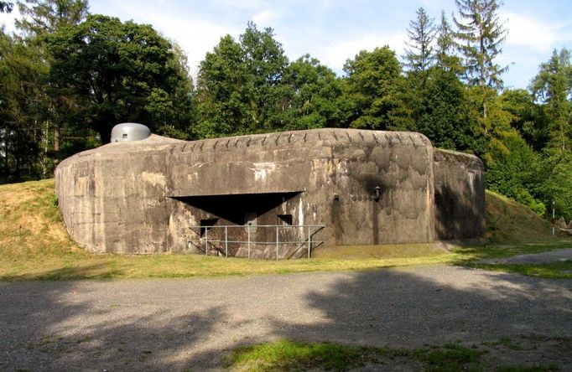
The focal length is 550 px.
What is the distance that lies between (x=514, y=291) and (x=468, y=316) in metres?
2.16

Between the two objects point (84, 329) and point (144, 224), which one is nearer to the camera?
point (84, 329)

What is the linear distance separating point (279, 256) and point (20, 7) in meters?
30.1

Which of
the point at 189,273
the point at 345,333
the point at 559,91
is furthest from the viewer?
the point at 559,91

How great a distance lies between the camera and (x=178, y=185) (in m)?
16.7

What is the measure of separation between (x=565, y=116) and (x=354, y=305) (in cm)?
4310

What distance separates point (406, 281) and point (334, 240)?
484cm

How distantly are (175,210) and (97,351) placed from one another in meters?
11.2

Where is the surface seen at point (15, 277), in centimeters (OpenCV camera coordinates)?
(-645, 219, 1302)

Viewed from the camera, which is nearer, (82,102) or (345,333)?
(345,333)

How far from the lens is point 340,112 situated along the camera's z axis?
36.2m

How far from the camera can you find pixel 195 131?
3453 cm

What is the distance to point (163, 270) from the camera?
512 inches

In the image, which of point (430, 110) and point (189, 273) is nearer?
point (189, 273)

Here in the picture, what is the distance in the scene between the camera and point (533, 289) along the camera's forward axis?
8.66 metres

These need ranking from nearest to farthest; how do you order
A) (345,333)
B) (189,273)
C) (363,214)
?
(345,333), (189,273), (363,214)

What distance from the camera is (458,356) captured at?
16.3 feet

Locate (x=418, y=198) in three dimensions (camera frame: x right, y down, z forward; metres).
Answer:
(3.80, 0.35, 15.59)

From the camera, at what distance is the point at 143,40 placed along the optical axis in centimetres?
3094

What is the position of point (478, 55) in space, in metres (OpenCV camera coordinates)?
(13.14, -8.90, 37.28)

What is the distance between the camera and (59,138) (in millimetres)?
35219

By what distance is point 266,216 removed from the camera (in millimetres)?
16516

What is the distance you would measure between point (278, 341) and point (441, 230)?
12.5 meters
